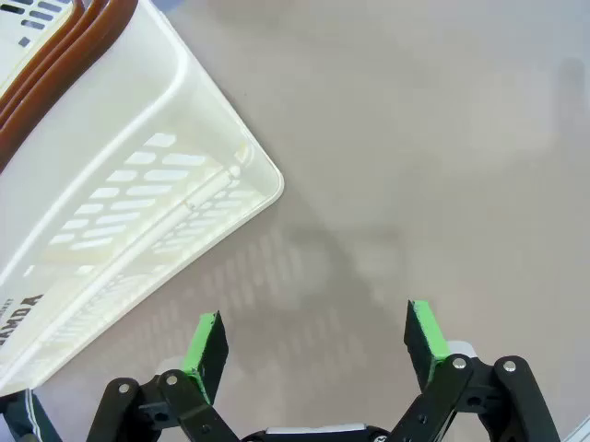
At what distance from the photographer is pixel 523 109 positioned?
0.756ft

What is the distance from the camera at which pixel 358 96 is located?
0.836 feet

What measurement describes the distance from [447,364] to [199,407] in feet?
0.26

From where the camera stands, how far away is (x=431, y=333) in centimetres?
11.5

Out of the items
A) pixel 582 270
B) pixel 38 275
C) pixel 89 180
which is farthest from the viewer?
pixel 582 270

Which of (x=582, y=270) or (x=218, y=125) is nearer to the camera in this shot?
(x=218, y=125)

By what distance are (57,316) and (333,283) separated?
0.20m

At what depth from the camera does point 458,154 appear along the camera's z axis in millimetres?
237

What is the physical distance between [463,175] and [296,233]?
13.8 centimetres

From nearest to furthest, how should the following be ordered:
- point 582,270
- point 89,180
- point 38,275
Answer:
1. point 89,180
2. point 38,275
3. point 582,270

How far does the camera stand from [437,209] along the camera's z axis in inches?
9.30

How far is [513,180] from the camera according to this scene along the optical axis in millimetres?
227

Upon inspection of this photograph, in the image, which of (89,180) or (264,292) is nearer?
(89,180)

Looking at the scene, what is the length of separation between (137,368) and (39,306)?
14.0 centimetres

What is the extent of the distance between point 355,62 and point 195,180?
7.27 inches

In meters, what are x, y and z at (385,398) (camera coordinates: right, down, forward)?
(0.069, 0.132, 0.227)

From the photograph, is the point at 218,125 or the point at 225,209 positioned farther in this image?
the point at 225,209

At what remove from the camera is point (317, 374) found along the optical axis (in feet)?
0.78

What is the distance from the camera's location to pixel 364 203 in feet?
0.81

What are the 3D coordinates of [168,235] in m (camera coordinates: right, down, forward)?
(-0.075, 0.005, 0.188)

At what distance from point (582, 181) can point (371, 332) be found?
23.0 cm

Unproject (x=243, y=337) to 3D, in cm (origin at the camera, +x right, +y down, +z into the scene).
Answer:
(-4.0, 8.7, 25.0)

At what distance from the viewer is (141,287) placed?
24.3 cm
